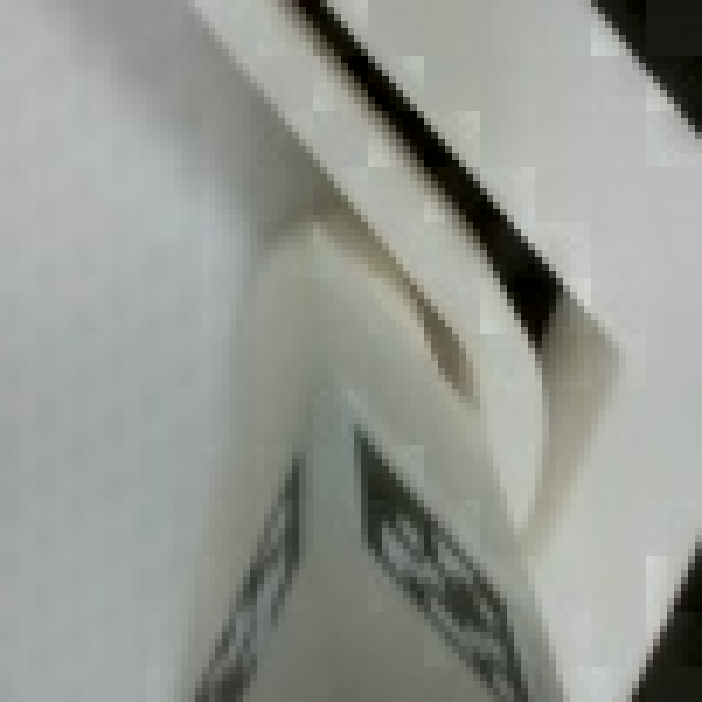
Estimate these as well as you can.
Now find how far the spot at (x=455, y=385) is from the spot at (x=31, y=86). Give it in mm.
Approximately 74mm.
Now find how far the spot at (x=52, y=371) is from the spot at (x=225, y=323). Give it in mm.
Approximately 30mm.
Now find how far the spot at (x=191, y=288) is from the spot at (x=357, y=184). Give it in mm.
Approximately 38mm.
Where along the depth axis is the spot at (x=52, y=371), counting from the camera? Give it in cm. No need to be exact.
Looks like 19cm.
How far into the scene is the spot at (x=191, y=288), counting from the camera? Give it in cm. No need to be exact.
The camera is 19cm from the spot at (x=191, y=288).
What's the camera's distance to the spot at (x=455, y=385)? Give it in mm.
Around 172mm.
